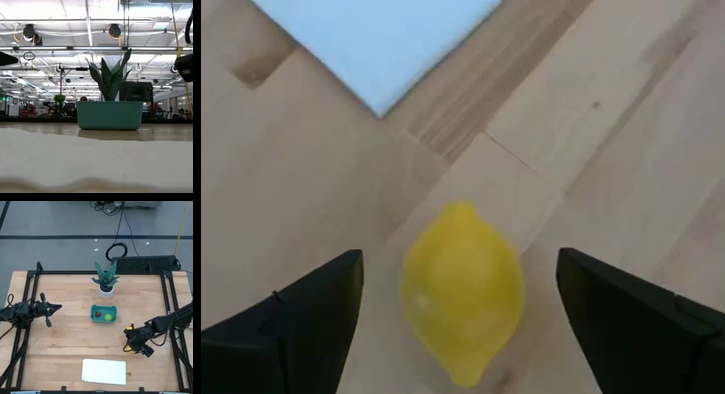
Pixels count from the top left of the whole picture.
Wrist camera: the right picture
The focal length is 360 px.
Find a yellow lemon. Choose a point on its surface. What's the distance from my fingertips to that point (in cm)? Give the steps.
Where the fingertips would meet: pixel (460, 264), depth ≈ 10.9 cm
Yellow lemon: pixel (462, 291), depth ≈ 11.1 cm
Ahead = object depth - fingertip depth = 11.1 - 10.9 = 0.2 cm
Right of the fingertips ≈ 0.1 cm
Down from the fingertips ≈ 0.9 cm
Straight-line distance = √(ahead² + right² + down²) = √(0.2² + 0.1² + 0.9²) = 0.9 cm
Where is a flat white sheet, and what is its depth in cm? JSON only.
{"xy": [380, 46], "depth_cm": 16.5}
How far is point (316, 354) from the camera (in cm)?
7.2
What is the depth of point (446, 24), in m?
0.167
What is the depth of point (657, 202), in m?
0.154
